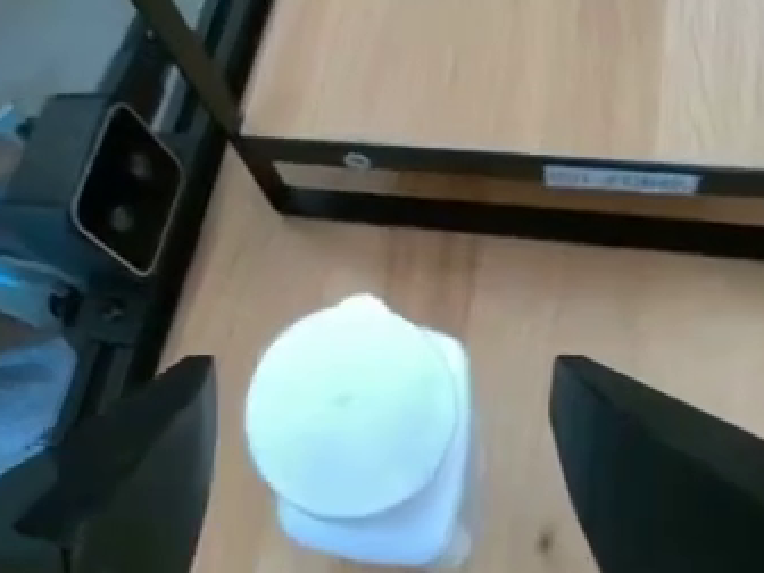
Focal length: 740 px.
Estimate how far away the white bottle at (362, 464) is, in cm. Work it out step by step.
Actual size ≈ 4.9 cm
Edges: (362, 296), (362, 560)
Apparent size = 560 - 296 = 264 px
Distance from the camera = focal length · actual size / apparent size = 740 · 4.9 / 264 = 13.7 cm
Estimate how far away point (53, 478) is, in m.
0.068
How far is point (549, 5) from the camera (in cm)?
20.2
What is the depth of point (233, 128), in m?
0.208
